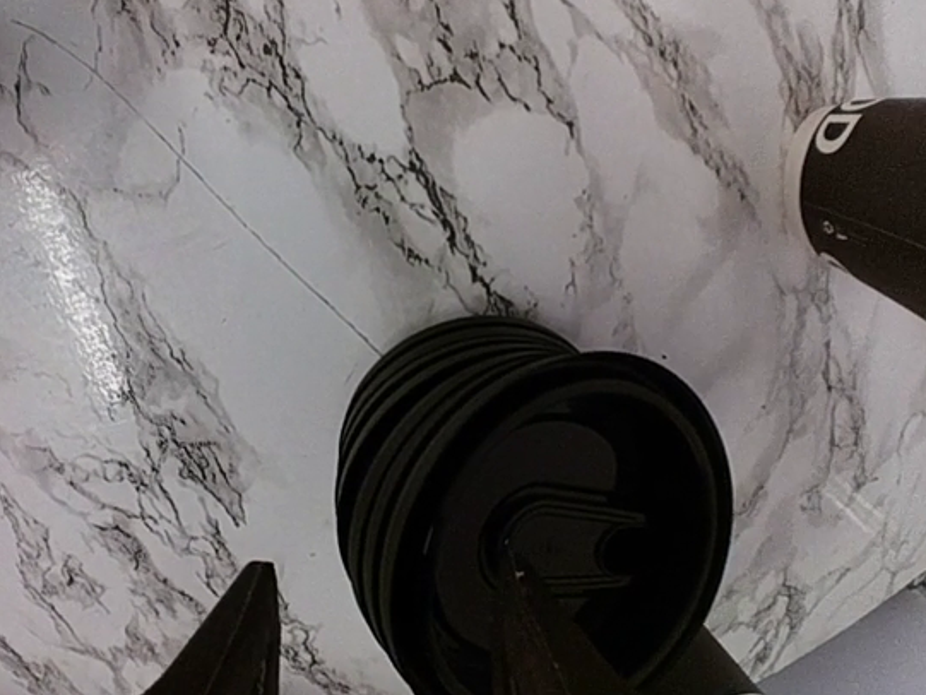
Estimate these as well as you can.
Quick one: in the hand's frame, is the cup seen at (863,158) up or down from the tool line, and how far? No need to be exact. Up 6 centimeters
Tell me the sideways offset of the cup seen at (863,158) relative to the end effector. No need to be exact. Right 16 centimeters
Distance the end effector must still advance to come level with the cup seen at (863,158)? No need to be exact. Approximately 8 centimeters
